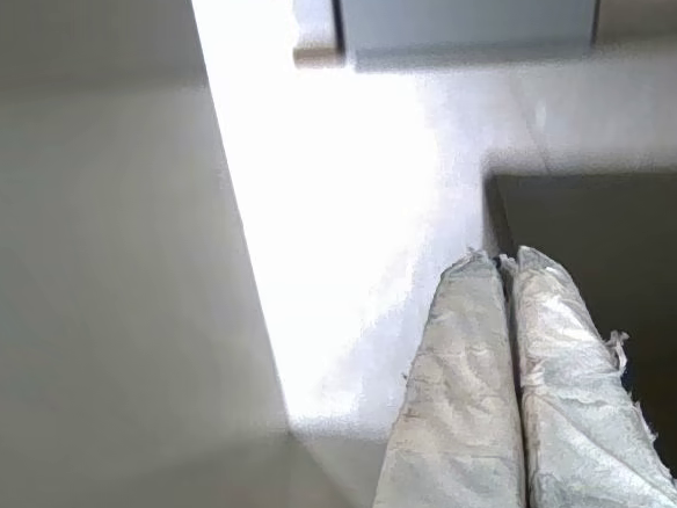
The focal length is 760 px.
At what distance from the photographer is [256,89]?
1944 millimetres

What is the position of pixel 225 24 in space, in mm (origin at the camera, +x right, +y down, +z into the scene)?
(-299, -629, 2228)

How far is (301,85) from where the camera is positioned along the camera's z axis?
1.959 metres

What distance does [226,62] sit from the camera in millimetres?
2088

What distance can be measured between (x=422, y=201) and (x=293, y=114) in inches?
19.05

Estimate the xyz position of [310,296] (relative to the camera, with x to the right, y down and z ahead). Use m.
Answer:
(-0.042, 0.074, 1.298)

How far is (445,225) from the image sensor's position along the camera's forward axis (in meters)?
1.426

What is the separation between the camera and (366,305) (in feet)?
4.164

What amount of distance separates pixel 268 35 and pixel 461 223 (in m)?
0.988

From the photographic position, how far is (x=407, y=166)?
1.605 metres

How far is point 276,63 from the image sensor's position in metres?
2.046

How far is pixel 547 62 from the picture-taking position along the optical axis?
1.953 m

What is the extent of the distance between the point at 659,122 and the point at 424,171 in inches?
22.47

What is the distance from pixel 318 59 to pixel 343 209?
591 mm

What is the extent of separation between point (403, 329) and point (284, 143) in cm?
66.7

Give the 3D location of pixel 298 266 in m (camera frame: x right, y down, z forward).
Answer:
(-0.064, 0.025, 1.367)

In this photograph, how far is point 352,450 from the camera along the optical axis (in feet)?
3.376

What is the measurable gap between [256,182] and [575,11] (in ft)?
2.972
